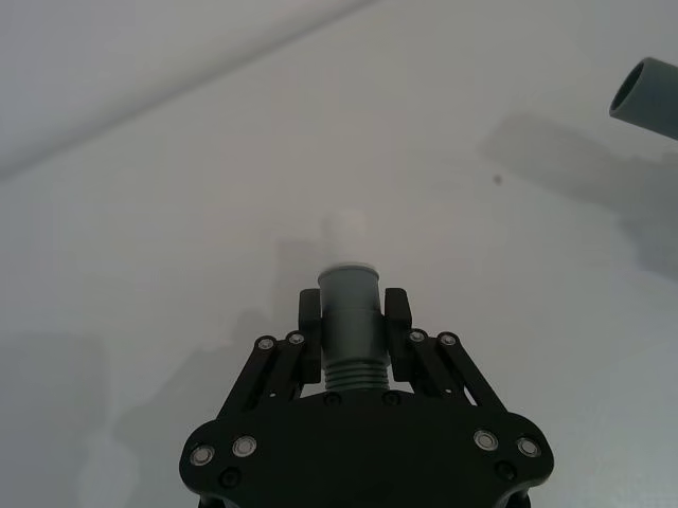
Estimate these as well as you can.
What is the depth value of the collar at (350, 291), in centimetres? 16.3 centimetres
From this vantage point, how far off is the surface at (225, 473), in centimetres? 9.6 centimetres
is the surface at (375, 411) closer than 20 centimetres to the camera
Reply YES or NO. YES
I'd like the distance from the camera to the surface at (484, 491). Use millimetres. 89 millimetres
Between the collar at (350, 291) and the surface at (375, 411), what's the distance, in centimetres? 6.2 centimetres
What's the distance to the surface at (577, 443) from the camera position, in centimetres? 17.0 centimetres
